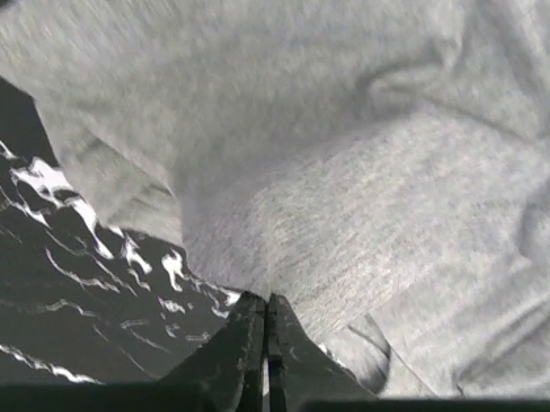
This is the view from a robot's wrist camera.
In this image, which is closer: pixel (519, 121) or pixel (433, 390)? pixel (519, 121)
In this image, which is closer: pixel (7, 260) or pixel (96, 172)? pixel (96, 172)
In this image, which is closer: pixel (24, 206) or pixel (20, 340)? pixel (24, 206)
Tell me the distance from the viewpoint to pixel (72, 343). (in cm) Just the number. 28.6
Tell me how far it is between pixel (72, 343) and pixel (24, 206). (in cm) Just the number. 8.8
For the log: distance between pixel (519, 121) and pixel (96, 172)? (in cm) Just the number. 16.1
